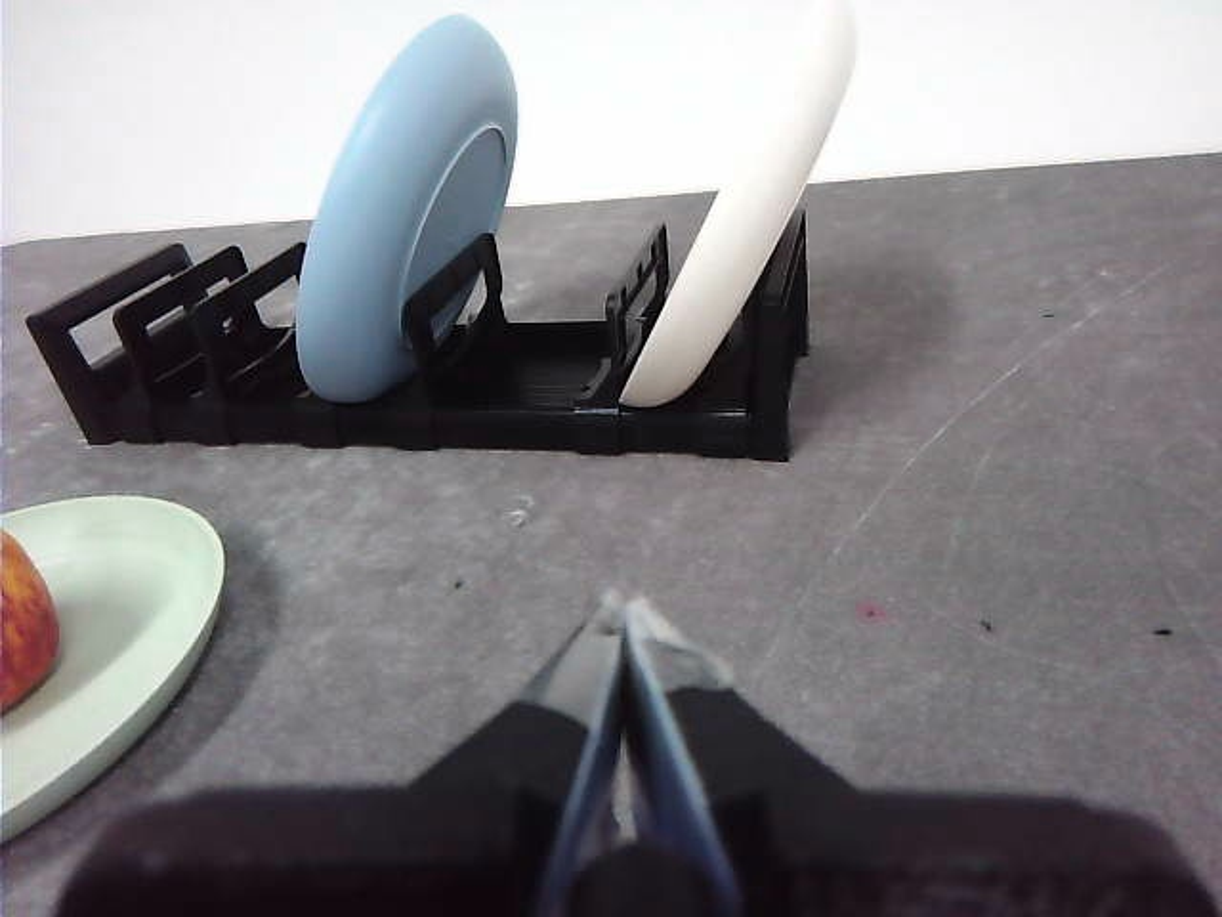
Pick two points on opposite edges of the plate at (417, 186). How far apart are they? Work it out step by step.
Actual size: about 18.0 cm
Opposite edges: (317, 392), (493, 39)
Size in the image = sqrt((493 - 317)^2 + (392 - 39)^2) = 394 px
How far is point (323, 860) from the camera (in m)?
0.052
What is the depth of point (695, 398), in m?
0.400
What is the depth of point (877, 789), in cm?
24.3
